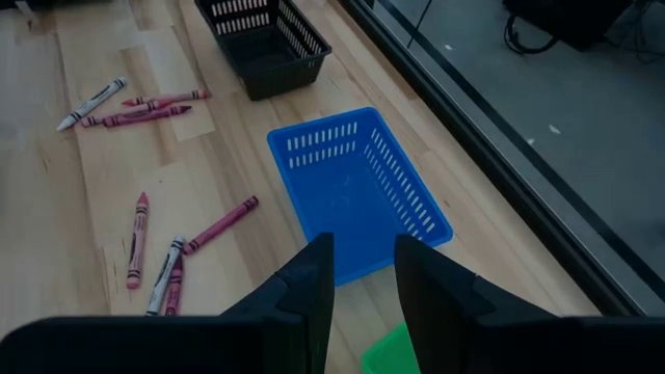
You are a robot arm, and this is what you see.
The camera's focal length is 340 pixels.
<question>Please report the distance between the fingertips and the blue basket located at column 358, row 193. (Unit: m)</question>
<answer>0.242</answer>
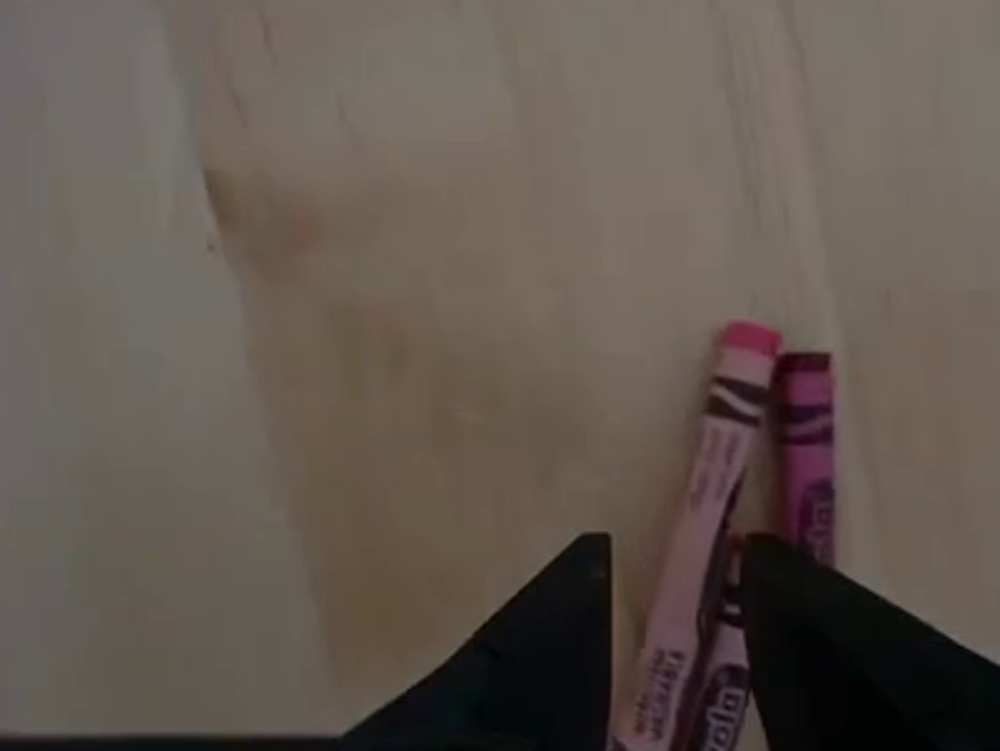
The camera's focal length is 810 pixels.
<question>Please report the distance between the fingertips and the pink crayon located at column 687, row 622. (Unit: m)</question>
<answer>0.022</answer>
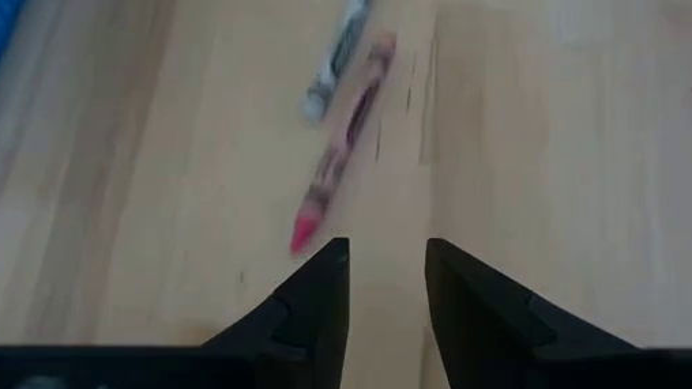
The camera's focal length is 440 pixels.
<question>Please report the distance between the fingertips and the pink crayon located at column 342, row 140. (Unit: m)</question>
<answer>0.071</answer>
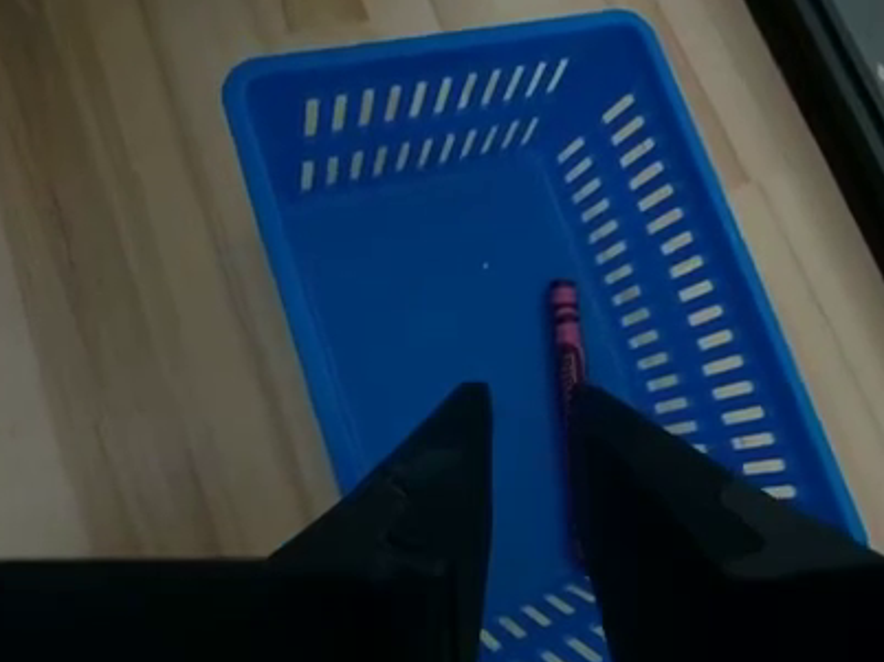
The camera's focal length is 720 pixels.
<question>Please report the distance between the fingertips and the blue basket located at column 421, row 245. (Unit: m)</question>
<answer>0.113</answer>
